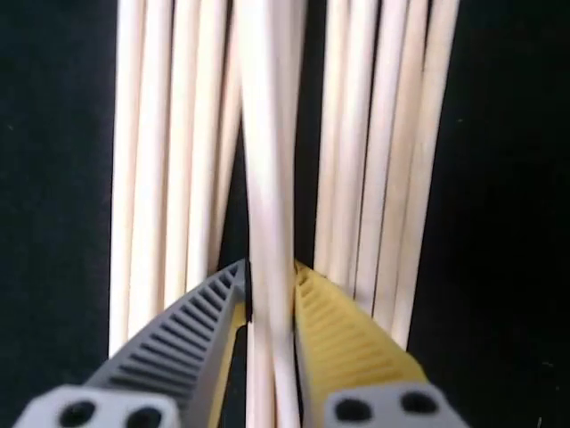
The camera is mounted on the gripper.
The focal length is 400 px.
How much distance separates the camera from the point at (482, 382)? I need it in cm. 15.6
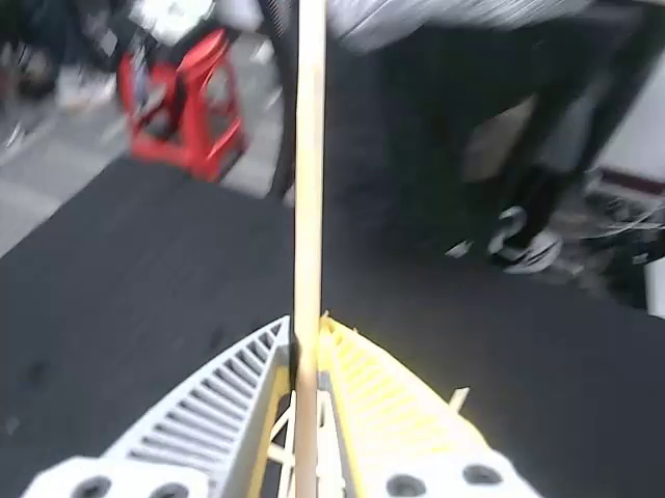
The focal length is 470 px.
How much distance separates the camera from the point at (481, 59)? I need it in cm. 52.3
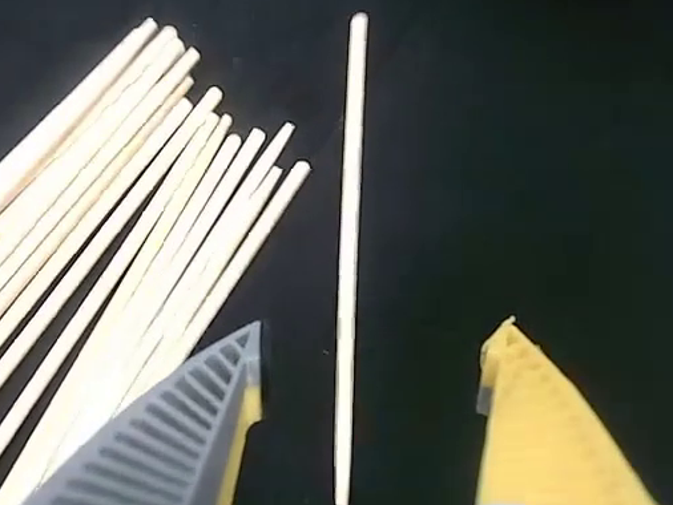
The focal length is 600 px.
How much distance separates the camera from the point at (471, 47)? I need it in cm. 25.0
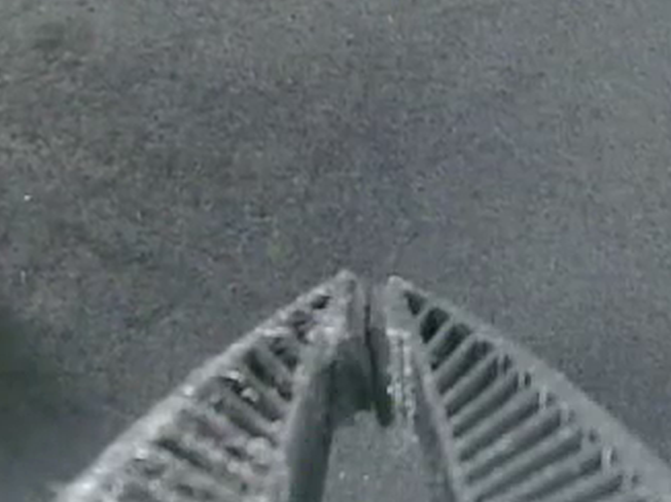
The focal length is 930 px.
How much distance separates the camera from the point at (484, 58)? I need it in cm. 23.8
